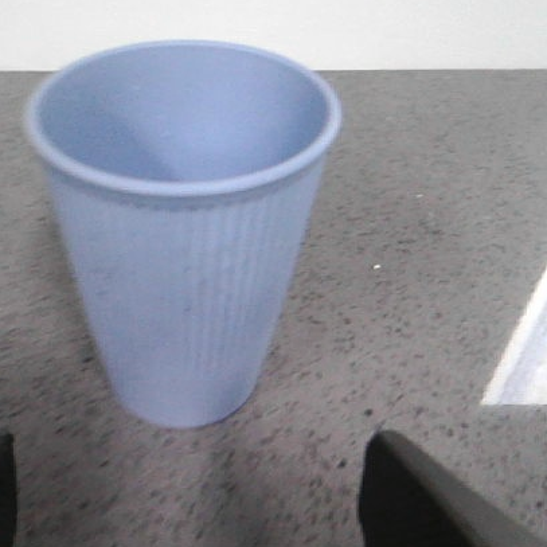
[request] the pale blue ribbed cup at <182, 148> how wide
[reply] 2.8 inches
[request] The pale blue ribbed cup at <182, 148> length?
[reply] 4.3 inches
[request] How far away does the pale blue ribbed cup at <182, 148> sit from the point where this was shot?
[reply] 8.8 inches
